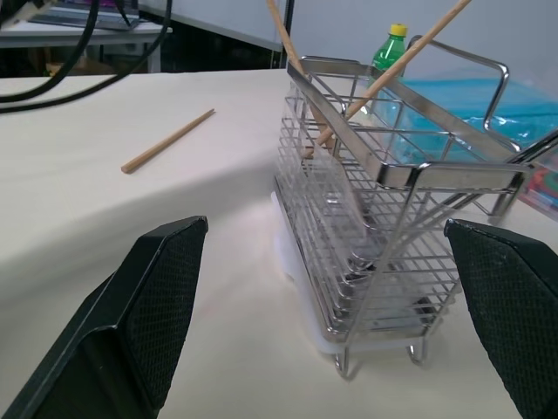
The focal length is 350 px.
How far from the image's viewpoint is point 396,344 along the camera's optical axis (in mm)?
236

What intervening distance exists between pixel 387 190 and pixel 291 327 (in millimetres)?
122

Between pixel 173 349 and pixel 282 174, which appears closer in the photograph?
pixel 173 349

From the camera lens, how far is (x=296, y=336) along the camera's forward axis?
0.767 feet

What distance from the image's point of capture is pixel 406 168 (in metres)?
0.150

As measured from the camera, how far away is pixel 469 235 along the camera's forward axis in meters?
0.091

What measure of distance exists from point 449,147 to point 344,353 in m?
0.149

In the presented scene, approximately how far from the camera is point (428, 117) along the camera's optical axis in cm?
23.6

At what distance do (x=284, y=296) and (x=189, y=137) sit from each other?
30.8cm

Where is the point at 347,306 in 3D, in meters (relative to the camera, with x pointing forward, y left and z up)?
(0.216, -0.046, -0.061)

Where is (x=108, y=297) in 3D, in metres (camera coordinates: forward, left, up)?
(0.060, 0.029, -0.015)

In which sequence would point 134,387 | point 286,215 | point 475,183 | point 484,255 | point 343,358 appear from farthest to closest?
point 286,215 > point 343,358 > point 475,183 > point 484,255 > point 134,387

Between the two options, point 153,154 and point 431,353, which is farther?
point 153,154

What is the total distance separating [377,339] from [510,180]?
0.129 metres

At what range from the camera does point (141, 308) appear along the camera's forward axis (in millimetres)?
61

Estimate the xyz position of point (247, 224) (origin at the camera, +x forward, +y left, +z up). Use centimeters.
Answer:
(33.7, 2.7, -1.5)

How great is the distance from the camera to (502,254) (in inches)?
2.97

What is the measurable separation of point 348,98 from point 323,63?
55 mm

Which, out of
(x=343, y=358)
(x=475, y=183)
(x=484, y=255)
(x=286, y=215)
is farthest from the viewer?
(x=286, y=215)

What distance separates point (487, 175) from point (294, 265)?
6.50 inches

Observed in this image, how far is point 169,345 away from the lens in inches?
2.84

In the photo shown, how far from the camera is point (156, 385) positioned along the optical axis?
6.6 centimetres

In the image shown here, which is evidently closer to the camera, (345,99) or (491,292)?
(491,292)
